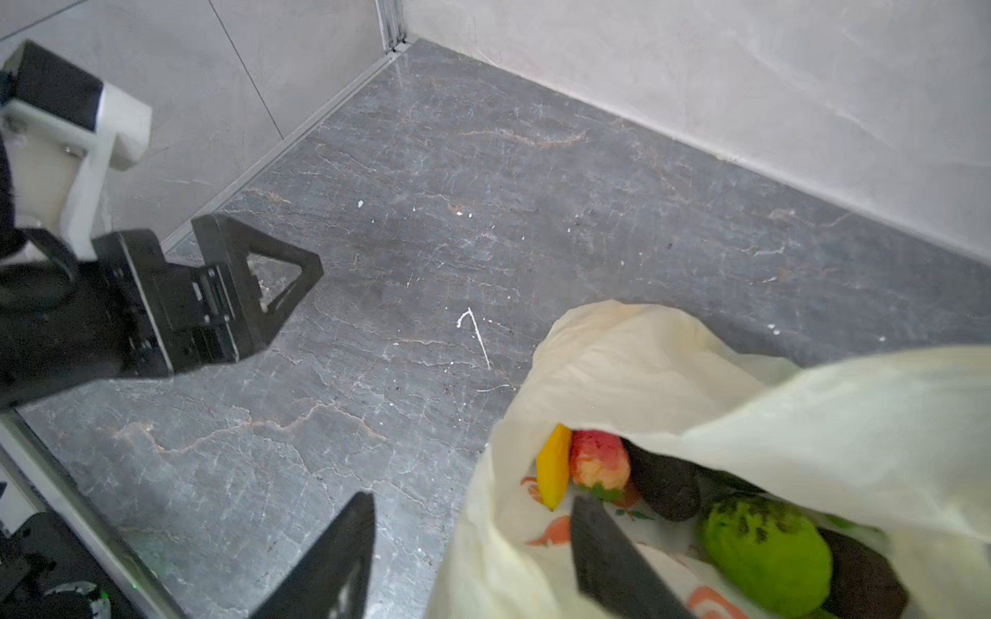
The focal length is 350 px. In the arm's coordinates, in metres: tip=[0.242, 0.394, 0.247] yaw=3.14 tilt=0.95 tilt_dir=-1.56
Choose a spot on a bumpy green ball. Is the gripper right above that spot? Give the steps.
Bumpy green ball: at (765, 547)
Going straight down, the gripper lands at: (475, 507)
Error right in the image ≈ 0.187 m
Error up in the image ≈ -0.024 m
Image right, in the arm's axes = (cos(yaw), sin(yaw)) = (cos(3.14), sin(3.14)) = (-1.000, 0.002)
Image up, in the arm's axes = (-sin(yaw), cos(yaw)) = (-0.002, -1.000)
Move = error right × image right + error up × image up = 0.187 × (-1.000, 0.002) + (-0.024) × (-0.002, -1.000) = (-0.187, 0.024) m
New position = tip + move = (0.242, 0.394) + (-0.187, 0.024) = (0.055, 0.418) m
Length of the move = √((-0.187)² + 0.024²) = 0.189 m
Lined up (within 0.02 m)? 0.189 ≥ 0.02, so no
